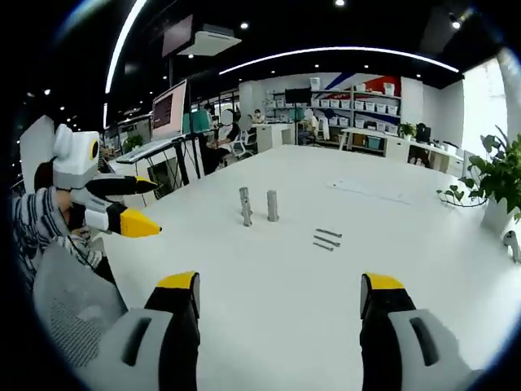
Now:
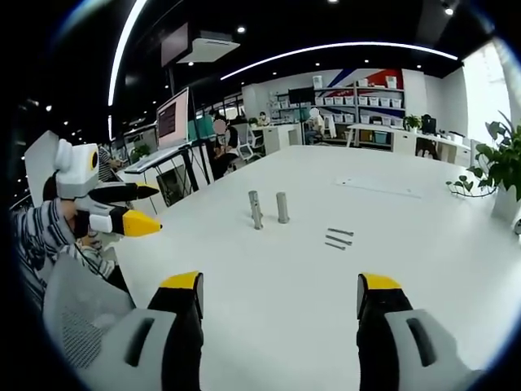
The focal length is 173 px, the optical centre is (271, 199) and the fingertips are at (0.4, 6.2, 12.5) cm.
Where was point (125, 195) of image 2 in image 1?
[123, 188]
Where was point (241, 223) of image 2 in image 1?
[231, 220]
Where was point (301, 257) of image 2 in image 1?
[290, 256]
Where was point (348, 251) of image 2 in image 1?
[335, 252]
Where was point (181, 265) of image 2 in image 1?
[173, 263]
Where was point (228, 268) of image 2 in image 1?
[219, 265]
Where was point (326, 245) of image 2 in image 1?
[314, 246]
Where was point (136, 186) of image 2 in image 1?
[135, 180]
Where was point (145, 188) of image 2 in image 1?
[144, 183]
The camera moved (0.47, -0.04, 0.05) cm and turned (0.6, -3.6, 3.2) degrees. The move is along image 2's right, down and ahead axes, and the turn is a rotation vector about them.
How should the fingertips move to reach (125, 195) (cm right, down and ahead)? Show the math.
In image 1: (123, 188)
Lens distortion: too large to triangulate
Estimated depth: about 20.5 cm
Right of the camera: about -23.5 cm
Down from the camera: about -0.7 cm
Offset = (right, down, depth) - fingertips = (-23.5, -0.7, 20.5) - (0.4, 6.2, 12.5) = (-23.9, -6.9, 8.0) cm
If I closed now, would that point be between the fingertips? no
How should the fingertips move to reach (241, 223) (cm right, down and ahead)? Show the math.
In image 1: (231, 220)
Lens distortion: small
Corrected for the turn = (231, 220) rotated by (-0.6, 3.6, -3.2) degrees = (244, 223)
Shift in x = 244 - 241 = 3 px, too small to triangulate
Estimated depth: about 38.4 cm
Right of the camera: about -6.7 cm
Down from the camera: about 5.5 cm
Offset = (right, down, depth) - fingertips = (-6.7, 5.5, 38.4) - (0.4, 6.2, 12.5) = (-7.1, -0.7, 25.9) cm
If I closed now, would that point be between the fingertips? no
